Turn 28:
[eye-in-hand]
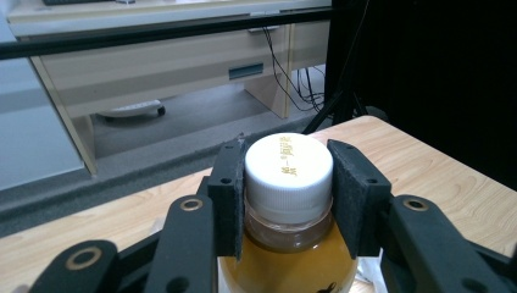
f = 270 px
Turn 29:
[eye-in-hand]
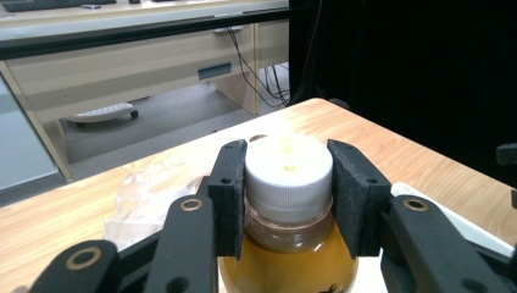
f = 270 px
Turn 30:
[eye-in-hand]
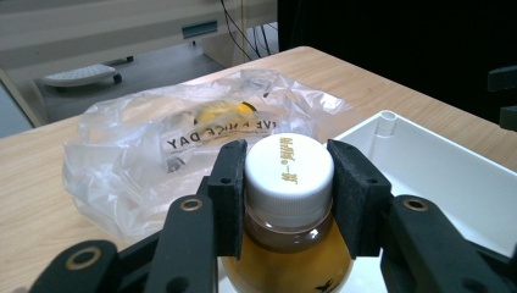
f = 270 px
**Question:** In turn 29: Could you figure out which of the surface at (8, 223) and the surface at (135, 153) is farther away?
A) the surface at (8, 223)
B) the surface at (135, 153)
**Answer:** B

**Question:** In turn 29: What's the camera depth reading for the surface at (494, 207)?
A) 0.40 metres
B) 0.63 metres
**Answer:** A

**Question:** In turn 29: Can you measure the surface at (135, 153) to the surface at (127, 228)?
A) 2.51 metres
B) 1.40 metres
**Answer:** B

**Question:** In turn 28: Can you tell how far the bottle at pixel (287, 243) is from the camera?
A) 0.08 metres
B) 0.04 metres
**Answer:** A

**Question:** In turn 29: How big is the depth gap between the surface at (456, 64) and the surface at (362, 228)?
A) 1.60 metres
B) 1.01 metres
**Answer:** B

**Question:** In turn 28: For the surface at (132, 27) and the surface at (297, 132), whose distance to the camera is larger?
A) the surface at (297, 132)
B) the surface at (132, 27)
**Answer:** A

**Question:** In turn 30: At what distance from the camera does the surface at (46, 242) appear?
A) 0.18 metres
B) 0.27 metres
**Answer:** B

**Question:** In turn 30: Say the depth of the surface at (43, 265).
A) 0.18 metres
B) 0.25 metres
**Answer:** B

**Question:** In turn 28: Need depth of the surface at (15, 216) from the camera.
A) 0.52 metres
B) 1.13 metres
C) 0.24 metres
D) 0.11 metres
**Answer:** B

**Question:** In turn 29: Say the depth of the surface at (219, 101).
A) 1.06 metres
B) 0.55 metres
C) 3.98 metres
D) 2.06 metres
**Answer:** D

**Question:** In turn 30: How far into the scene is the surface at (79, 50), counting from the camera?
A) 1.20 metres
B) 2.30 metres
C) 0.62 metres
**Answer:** A

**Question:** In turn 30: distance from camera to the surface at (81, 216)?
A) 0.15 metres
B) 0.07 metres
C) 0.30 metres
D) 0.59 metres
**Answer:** C

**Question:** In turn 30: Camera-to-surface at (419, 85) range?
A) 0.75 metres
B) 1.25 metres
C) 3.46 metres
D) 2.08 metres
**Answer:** B

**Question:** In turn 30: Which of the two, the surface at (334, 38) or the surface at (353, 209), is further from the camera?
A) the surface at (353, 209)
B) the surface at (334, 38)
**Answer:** B

